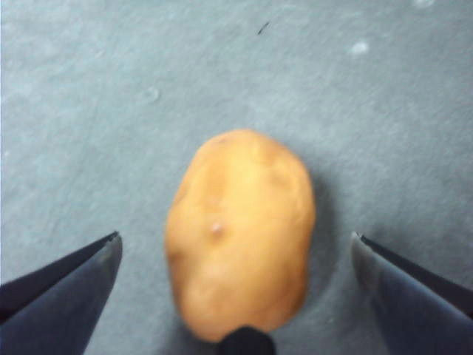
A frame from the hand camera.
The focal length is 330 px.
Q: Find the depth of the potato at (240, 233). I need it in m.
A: About 0.122 meters.
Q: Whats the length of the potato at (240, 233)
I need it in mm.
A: About 88 millimeters.
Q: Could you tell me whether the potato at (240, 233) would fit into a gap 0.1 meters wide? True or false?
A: True.
